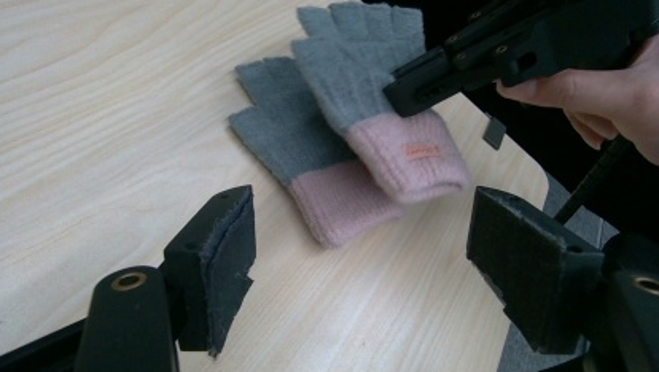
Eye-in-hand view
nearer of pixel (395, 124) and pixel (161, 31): pixel (395, 124)
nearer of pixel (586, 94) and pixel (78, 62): pixel (586, 94)
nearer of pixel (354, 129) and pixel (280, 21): pixel (354, 129)
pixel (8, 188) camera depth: 175 mm
